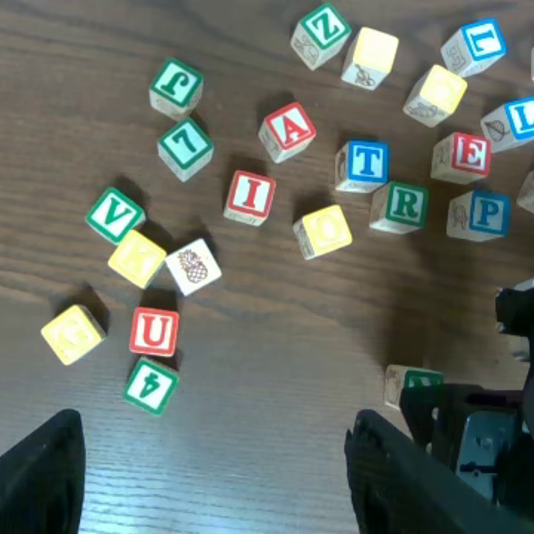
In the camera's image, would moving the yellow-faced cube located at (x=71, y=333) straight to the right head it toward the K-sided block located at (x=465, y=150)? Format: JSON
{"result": "yes"}
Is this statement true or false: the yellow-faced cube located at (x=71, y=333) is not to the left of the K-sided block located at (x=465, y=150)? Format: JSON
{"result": "false"}
